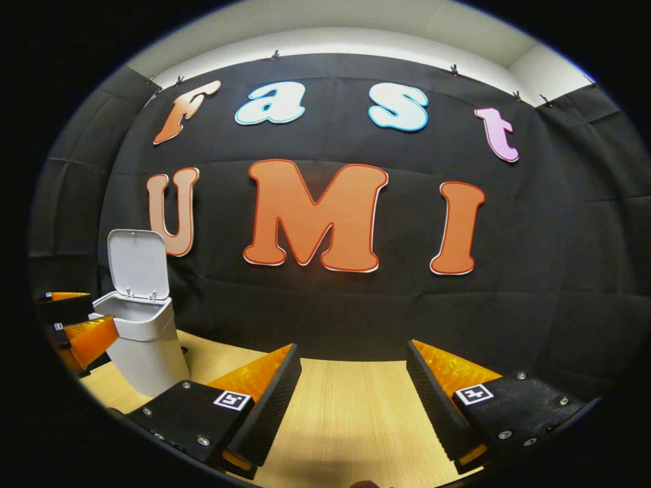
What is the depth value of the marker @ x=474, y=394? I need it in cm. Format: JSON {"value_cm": 5.1}
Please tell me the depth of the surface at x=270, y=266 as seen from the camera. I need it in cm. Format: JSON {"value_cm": 56.2}
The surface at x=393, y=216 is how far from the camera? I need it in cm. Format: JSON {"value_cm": 53.0}
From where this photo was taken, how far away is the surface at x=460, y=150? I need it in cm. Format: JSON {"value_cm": 50.4}
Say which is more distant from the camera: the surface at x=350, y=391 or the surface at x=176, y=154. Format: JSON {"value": "surface at x=176, y=154"}
